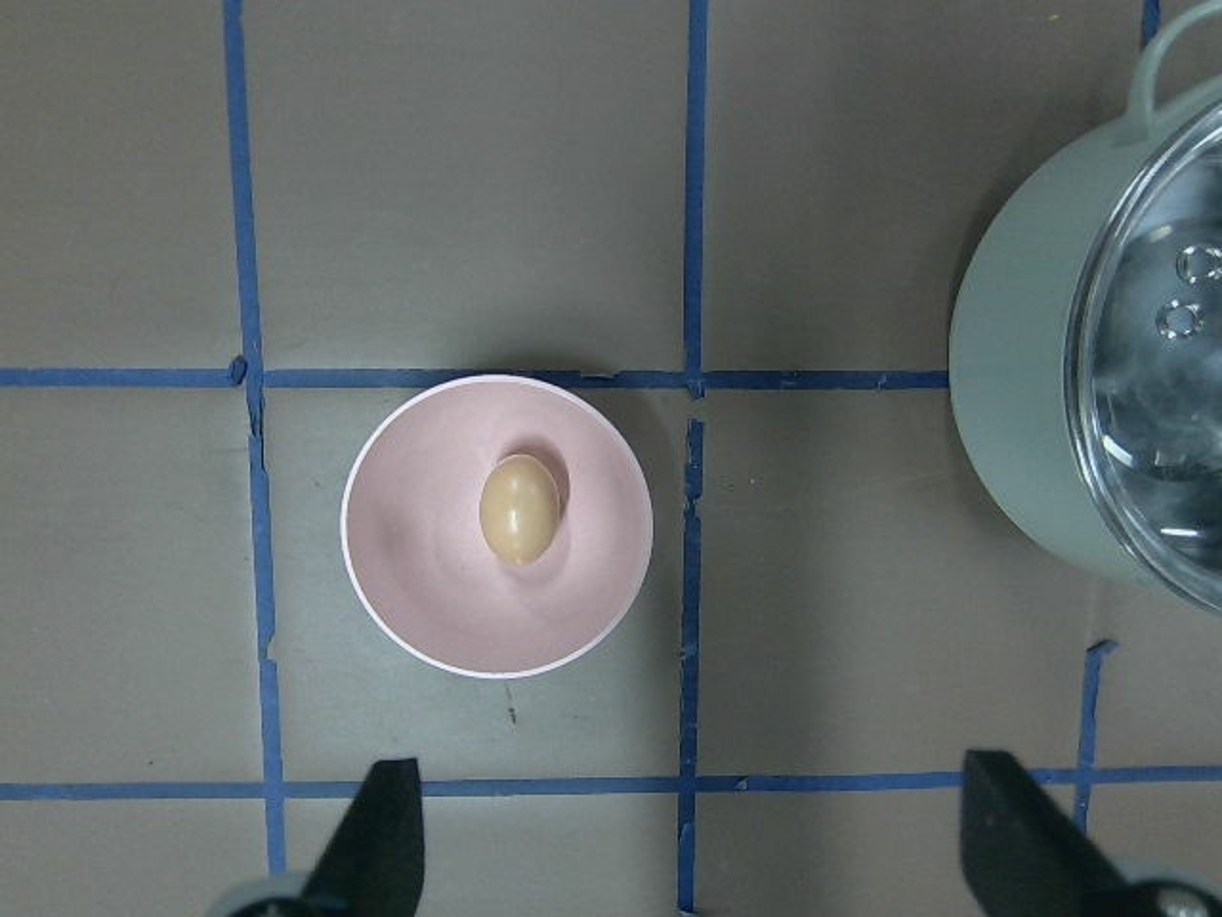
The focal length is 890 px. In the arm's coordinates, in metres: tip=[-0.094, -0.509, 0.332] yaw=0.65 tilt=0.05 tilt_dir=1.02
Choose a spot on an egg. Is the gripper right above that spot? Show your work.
Egg: at (518, 511)
Where the gripper would land: (616, 517)
Gap right in the image ≈ -0.050 m
Gap up in the image ≈ 0.005 m
Image right, in the arm's axes = (cos(yaw), sin(yaw)) = (cos(0.65), sin(0.65)) = (0.796, 0.605)
Image up, in the arm's axes = (-sin(yaw), cos(yaw)) = (-0.605, 0.796)
Move = gap right * image right + gap up * image up = -0.050 * (0.796, 0.605) + 0.005 * (-0.605, 0.796) = (-0.043, -0.026) m
New position = tip + move = (-0.094, -0.509) + (-0.043, -0.026) = (-0.137, -0.535) m
Length of the move = sqrt((-0.043)^2 + (-0.026)^2) = 0.050 m
Lined up (within 0.02 m)? 0.050 >= 0.02, so no
